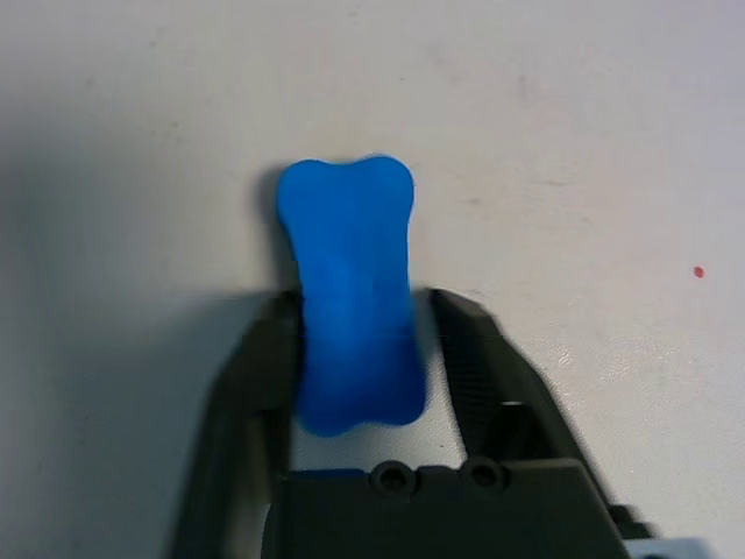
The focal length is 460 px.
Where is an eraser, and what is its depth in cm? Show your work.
Location: (349, 302)
Endpoints: (343, 163), (358, 424)
Size in pixels = √((358 − 343)² + (424 − 163)²) = 261 px
Real size ≈ 7.3 cm
Distance from the camera = focal length × real size / size in pixels = 460 × 7.3 / 261 = 12.9 cm
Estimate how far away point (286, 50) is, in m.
0.150
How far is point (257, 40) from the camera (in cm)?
15.0
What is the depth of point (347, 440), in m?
0.151
